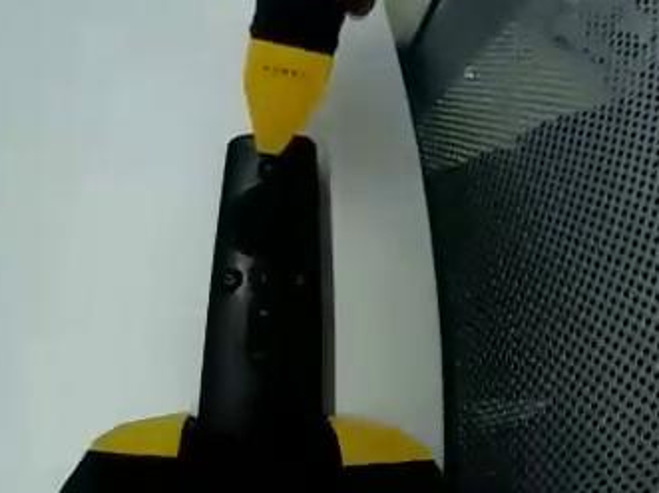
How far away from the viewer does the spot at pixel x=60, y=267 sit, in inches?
5.7
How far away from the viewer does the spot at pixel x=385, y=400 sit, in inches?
5.4
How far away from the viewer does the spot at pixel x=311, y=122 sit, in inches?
7.7
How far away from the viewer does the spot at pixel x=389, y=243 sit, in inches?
6.6
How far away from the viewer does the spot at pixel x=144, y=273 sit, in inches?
5.9
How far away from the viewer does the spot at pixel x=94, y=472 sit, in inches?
2.8
